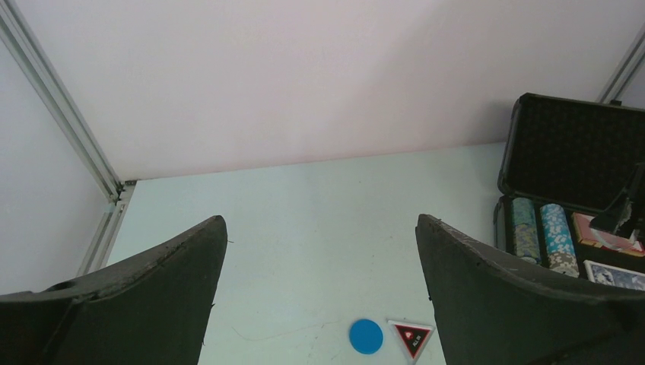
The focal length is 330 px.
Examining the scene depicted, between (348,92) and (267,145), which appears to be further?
(267,145)

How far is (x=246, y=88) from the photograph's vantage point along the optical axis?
0.643 m

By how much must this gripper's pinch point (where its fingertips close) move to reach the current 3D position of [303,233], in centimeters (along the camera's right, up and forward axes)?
(-3.9, -7.7, 47.9)

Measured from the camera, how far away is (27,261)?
50.8 cm

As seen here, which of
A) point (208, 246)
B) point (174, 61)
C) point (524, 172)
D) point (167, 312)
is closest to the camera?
point (167, 312)

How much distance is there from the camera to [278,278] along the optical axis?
559 millimetres

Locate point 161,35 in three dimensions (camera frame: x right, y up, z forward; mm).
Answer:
(-279, 254, 555)

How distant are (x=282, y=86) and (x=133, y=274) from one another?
0.612 metres

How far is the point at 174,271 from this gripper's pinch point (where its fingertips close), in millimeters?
69

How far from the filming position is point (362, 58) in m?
0.638

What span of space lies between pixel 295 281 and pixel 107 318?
0.505 meters

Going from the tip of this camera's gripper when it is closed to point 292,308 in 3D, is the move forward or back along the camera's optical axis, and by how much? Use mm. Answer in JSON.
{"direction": "forward", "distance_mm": 370}

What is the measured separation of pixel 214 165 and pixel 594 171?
0.779 m

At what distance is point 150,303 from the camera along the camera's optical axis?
3.29 inches

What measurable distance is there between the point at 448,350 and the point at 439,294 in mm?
18

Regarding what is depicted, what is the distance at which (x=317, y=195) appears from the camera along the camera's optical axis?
0.702 m

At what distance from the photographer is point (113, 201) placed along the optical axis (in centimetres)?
73.4

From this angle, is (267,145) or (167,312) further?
(267,145)

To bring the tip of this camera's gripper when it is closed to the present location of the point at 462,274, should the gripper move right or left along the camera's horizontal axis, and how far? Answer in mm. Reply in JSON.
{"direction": "right", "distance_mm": 44}

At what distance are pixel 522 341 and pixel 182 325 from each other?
0.307ft

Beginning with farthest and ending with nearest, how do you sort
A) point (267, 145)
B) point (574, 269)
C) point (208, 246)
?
point (267, 145) → point (574, 269) → point (208, 246)

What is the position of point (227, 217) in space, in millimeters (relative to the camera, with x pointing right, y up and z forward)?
(-196, -67, 659)

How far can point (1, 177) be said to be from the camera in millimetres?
477

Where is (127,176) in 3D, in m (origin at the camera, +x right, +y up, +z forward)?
(-0.451, 0.016, 0.743)

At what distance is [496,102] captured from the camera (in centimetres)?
75.8

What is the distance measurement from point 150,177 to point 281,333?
49.2cm

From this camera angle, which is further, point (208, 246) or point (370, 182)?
point (370, 182)
